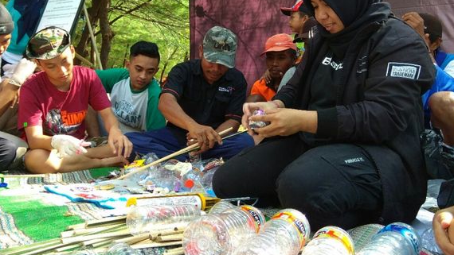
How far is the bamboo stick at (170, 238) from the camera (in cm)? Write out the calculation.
Endpoints: (154, 239), (183, 237)
True size: about 12.2 cm
Size in the image = sqrt((183 - 154)^2 + (239 - 237)^2) = 29 px
Focal length: about 510 px
Depth = focal length * true size / size in the image = 510 * 12.2 / 29 = 214.6 cm
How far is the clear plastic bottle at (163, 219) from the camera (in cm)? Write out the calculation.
Endpoints: (125, 222), (201, 211)
True size: about 37.0 cm
Size in the image = sqrt((201 - 125)^2 + (222 - 211)^2) = 77 px
Depth = focal length * true size / size in the image = 510 * 37.0 / 77 = 245.1 cm
